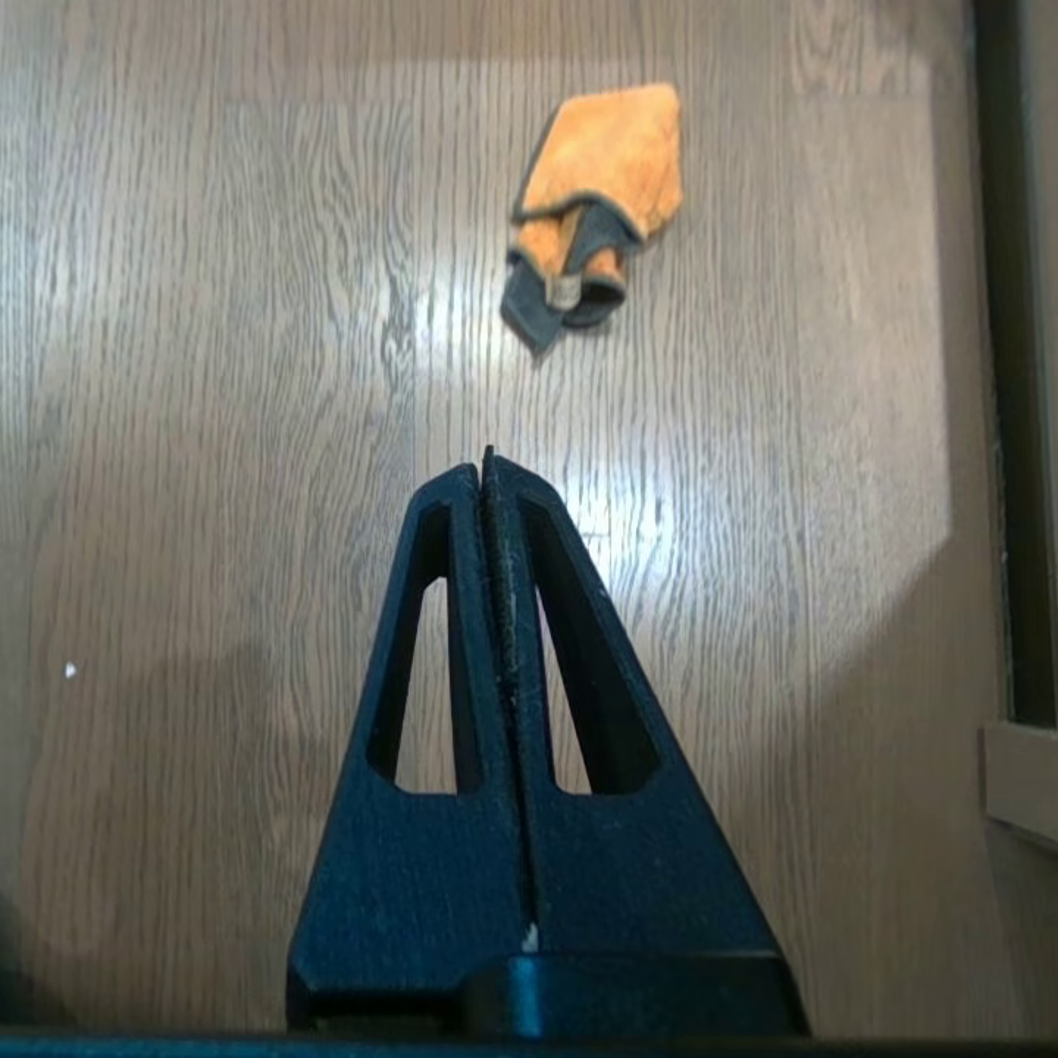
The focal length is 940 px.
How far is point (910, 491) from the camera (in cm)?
60.9
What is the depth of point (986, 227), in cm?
61.0
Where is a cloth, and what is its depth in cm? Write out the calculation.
Pixel: (601, 193)
Endpoints: (531, 346), (650, 85)
Size in pixels = sqrt((650 - 531)^2 + (346 - 85)^2) = 287 px
True size: about 18.8 cm
Depth = focal length * true size / size in pixels = 940 * 18.8 / 287 = 61.6 cm
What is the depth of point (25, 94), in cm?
63.6
